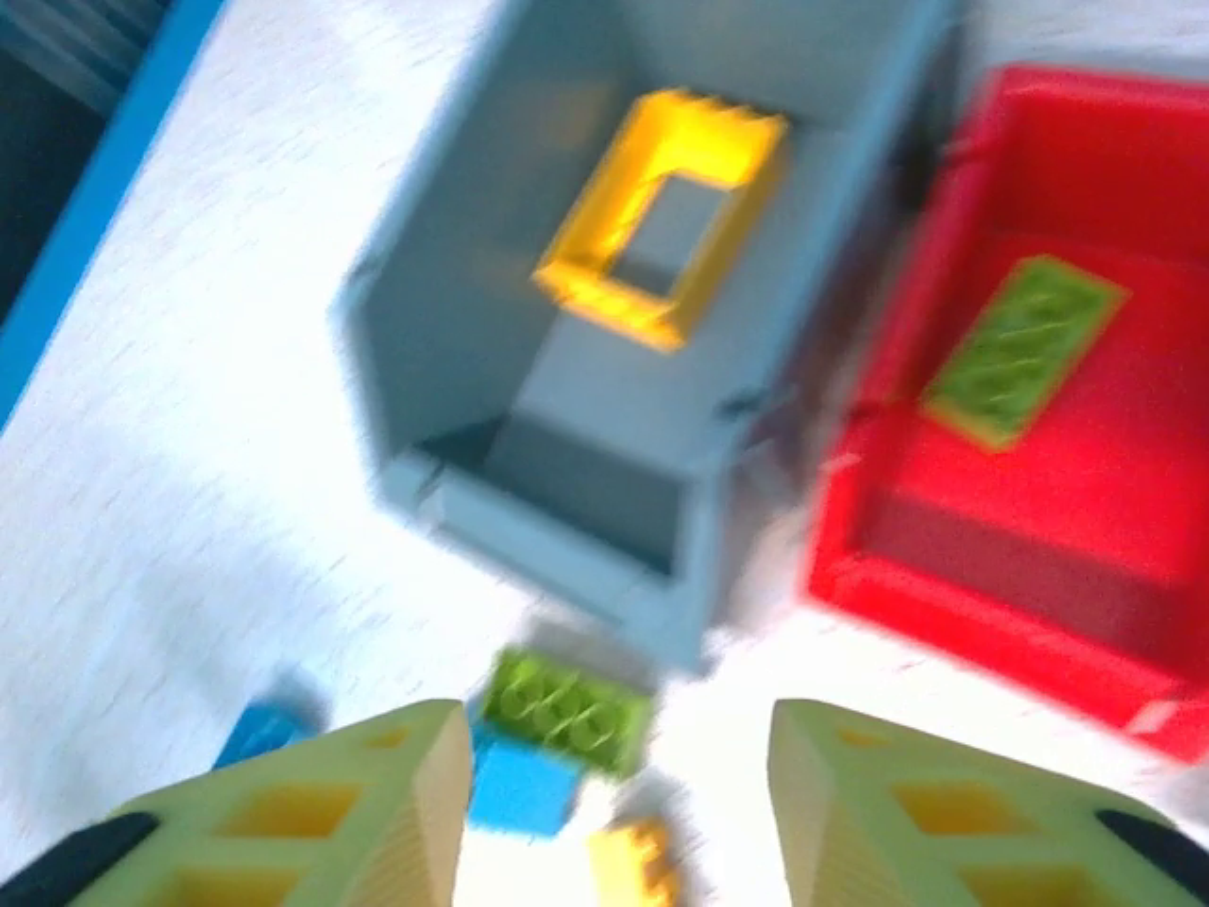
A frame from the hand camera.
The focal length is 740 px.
Left/right direction to push the yellow frame brick at (662, 218) to the lime green brick at (1022, 350): right.
Compared with the yellow frame brick at (662, 218), the gray bin at (433, 282) sits to the left in the photo.
Moving the red bin at (1134, 624) over to the gray bin at (433, 282) requires a horizontal shift in the frame to the left.
The way the gray bin at (433, 282) must go, vertically in the frame, to land at the red bin at (1134, 624) is down.
